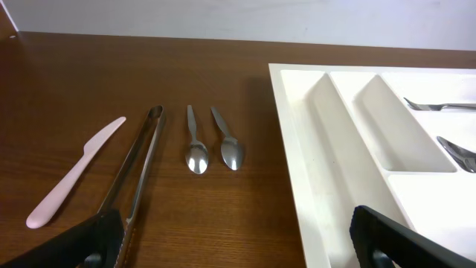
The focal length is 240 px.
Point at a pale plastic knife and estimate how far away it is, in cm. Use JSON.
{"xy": [42, 214], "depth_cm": 23.7}
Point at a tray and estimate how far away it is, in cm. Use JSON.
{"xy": [361, 163], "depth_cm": 26.5}
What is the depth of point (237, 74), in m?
0.463
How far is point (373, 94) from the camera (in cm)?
38.3
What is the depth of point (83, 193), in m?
0.262
